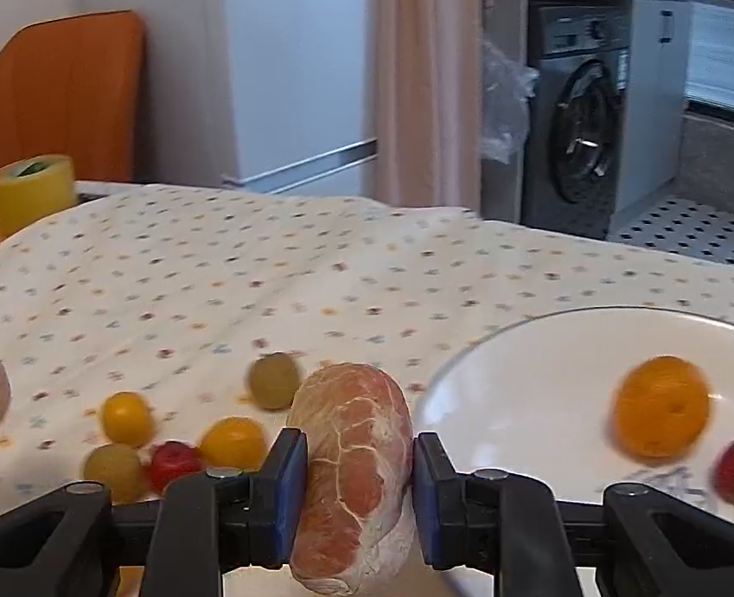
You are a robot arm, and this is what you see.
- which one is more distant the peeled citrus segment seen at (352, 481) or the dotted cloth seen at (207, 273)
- The dotted cloth.
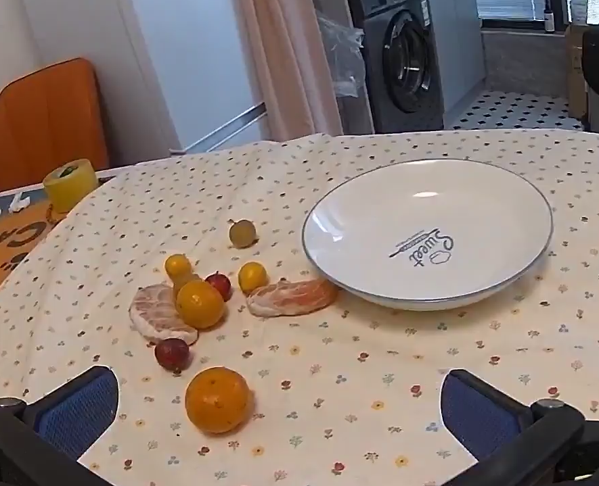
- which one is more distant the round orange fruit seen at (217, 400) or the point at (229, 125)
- The point at (229, 125).
